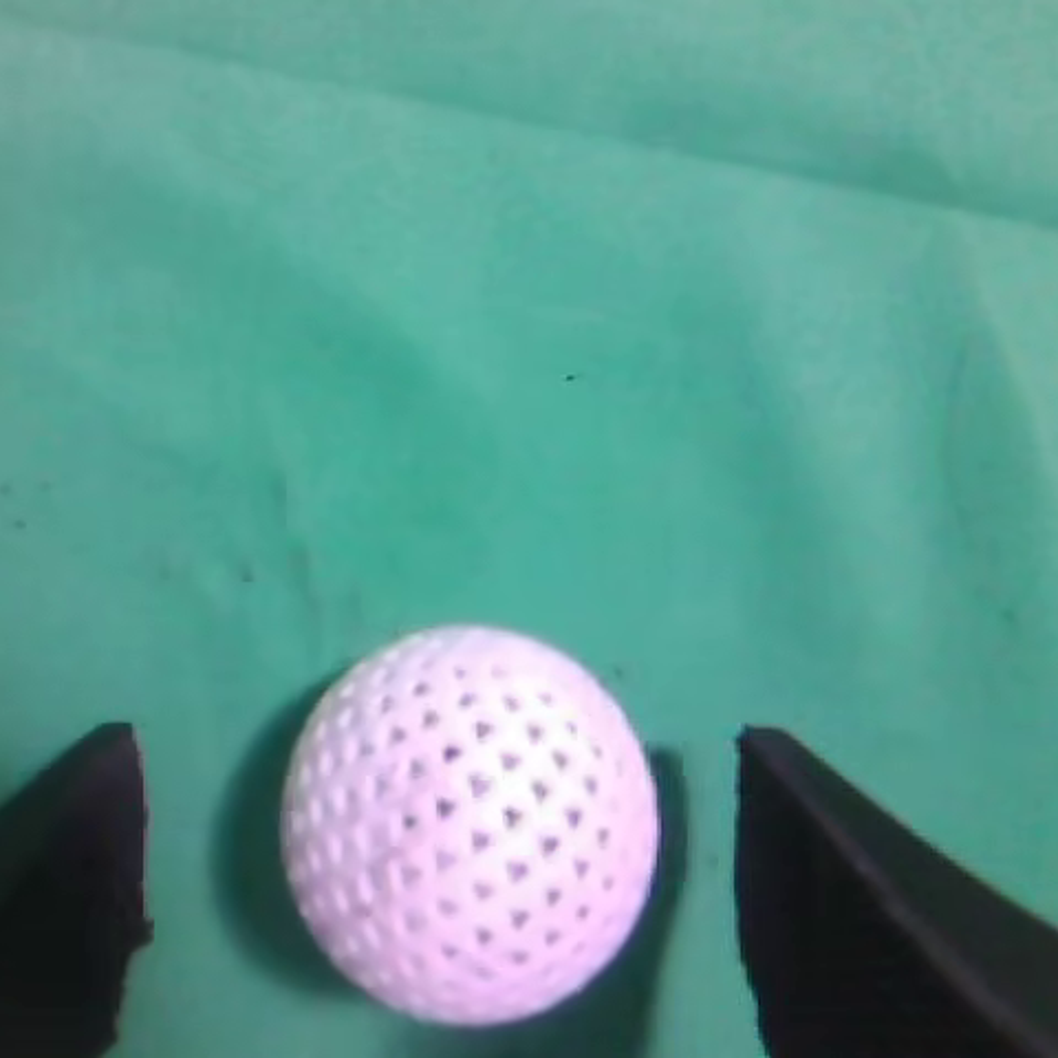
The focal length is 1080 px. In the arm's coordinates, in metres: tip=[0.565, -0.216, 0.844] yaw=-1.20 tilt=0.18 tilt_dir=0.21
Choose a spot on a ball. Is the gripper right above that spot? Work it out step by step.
Ball: pixel (472, 823)
Going straight down, the gripper lands at: (431, 716)
Error right in the picture ≈ 0.003 m
Error up in the picture ≈ -0.002 m
Picture right, in the arm's axes = (cos(yaw), sin(yaw)) = (cos(-1.20), sin(-1.20)) = (0.362, -0.932)
Picture up, in the arm's axes = (-sin(yaw), cos(yaw)) = (0.932, 0.362)
Move = error right * picture right + error up * picture up = 0.003 * (0.362, -0.932) + (-0.002) * (0.932, 0.362) = (-0.001, -0.004) m
New position = tip + move = (0.565, -0.216) + (-0.001, -0.004) = (0.564, -0.220) m
Length of the move = sqrt((-0.001)^2 + (-0.004)^2) = 0.004 m
Lined up (within 0.02 m)? 0.004 < 0.02, so yes
